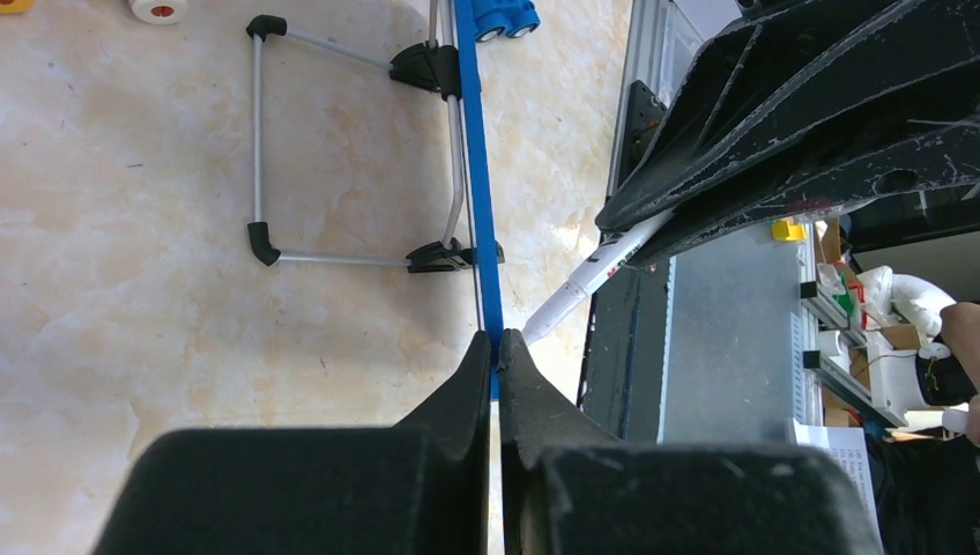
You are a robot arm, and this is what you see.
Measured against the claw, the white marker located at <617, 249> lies right.
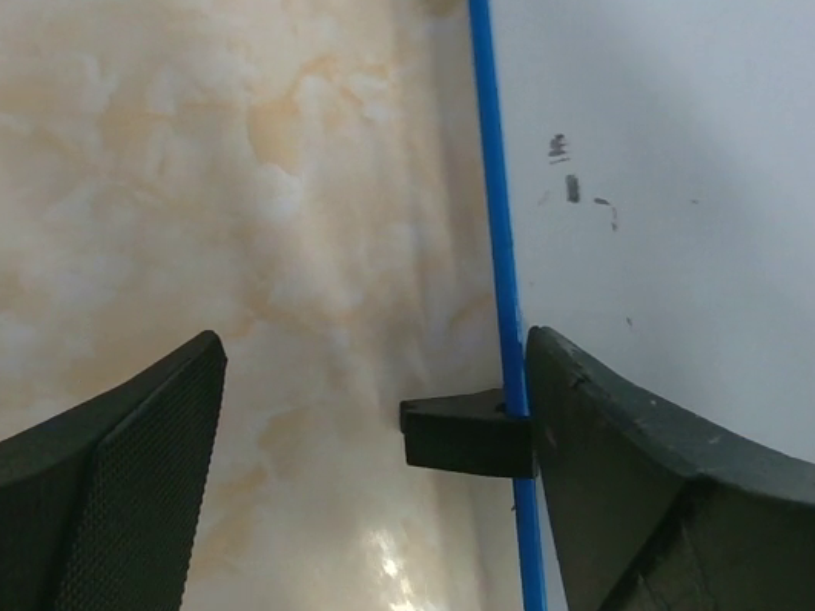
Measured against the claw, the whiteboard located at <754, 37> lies right.
